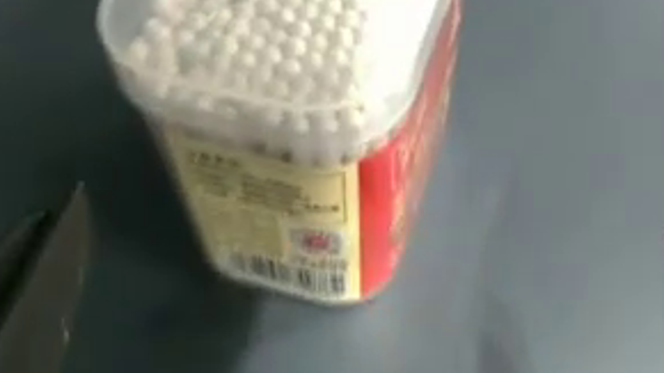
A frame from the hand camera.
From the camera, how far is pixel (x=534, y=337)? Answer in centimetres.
Approx. 18.3 centimeters
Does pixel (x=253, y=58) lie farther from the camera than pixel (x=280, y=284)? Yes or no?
No
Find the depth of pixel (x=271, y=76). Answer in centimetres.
Approx. 13.5 centimeters
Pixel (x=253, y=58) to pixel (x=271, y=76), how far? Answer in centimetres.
Approx. 0.5 centimeters
